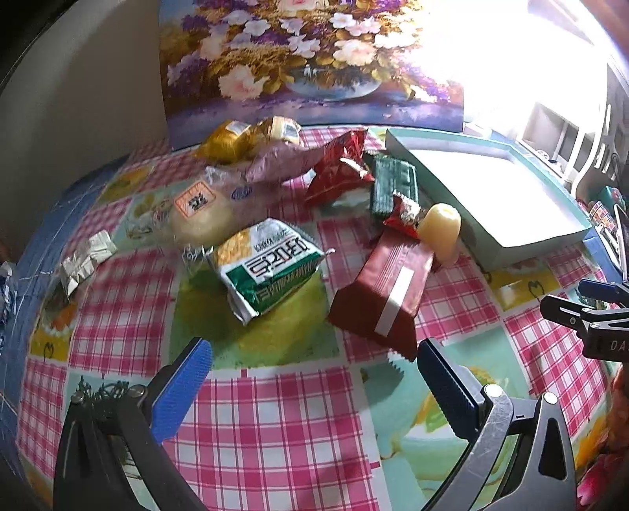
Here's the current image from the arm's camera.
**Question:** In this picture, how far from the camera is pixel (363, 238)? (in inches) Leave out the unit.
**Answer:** 7.7

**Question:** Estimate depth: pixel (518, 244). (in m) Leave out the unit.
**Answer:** 0.144

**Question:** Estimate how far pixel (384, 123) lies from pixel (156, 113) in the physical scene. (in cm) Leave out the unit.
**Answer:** 50.2

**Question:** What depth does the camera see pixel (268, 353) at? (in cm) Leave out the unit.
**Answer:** 13.9

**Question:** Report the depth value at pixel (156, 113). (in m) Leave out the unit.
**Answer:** 0.379

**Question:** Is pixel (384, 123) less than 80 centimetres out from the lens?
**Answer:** yes

